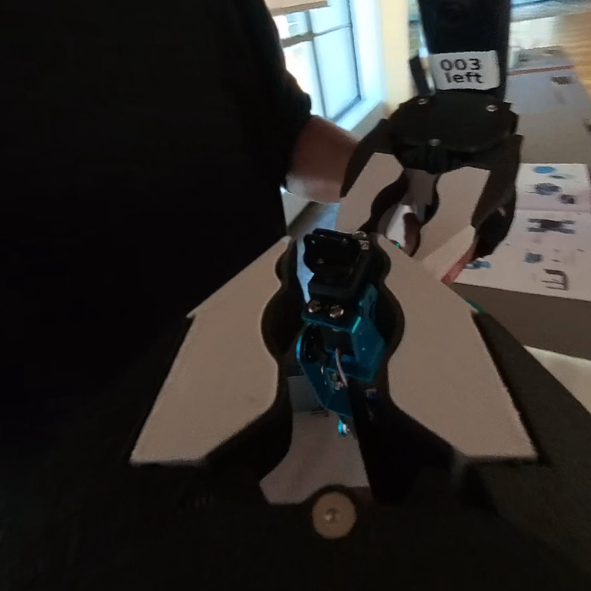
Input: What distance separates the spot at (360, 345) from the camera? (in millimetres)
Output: ~158 millimetres
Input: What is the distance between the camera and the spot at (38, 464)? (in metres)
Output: ~0.284 metres
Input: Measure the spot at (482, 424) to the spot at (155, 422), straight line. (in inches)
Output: ~2.3 inches
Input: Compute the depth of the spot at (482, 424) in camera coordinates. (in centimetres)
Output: ~6.5 centimetres
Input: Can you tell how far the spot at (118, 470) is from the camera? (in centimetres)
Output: ~6.6 centimetres
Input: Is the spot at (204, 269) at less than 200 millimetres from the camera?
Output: No
